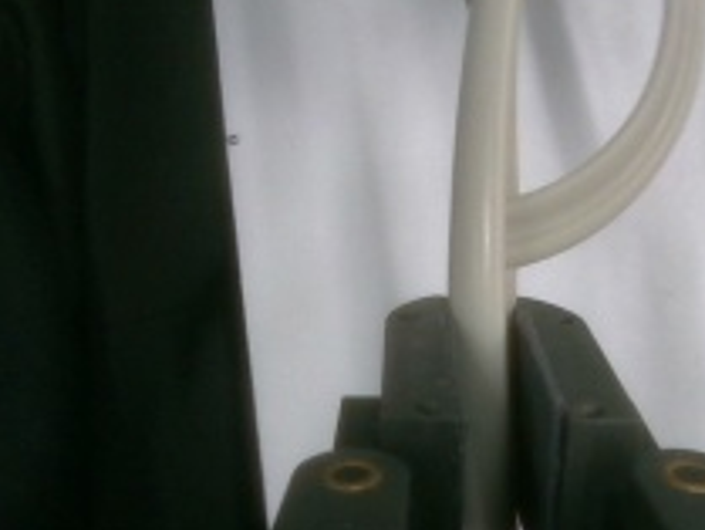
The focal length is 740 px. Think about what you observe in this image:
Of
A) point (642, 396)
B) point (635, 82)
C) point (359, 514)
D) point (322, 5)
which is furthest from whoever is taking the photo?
point (322, 5)

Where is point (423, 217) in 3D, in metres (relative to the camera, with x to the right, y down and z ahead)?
(0.018, -0.012, 0.183)

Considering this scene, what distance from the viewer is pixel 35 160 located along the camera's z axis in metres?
0.249

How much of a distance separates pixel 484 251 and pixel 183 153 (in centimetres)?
15.9

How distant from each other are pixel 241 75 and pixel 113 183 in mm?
63

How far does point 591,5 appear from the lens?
7.67 inches

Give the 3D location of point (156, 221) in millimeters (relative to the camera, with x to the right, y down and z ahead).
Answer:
(-58, -13, 226)

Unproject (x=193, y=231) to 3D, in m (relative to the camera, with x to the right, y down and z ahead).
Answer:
(-0.045, -0.010, 0.219)

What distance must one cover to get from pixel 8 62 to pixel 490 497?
24.8 cm

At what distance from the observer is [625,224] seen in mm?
174

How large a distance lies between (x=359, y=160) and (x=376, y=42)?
3.5cm

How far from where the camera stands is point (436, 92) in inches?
7.62

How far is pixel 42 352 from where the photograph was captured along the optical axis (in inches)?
8.67

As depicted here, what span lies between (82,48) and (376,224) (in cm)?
14.5

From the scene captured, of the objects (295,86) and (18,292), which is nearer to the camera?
(295,86)

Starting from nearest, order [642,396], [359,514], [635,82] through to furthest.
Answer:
1. [359,514]
2. [642,396]
3. [635,82]

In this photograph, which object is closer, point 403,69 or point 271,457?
point 271,457

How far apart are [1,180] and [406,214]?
0.134 meters

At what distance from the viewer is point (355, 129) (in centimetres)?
19.4

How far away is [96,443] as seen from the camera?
0.218 m

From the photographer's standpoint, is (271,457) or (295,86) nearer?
(271,457)

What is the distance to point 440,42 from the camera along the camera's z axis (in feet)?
0.651

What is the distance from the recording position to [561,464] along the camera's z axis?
71mm
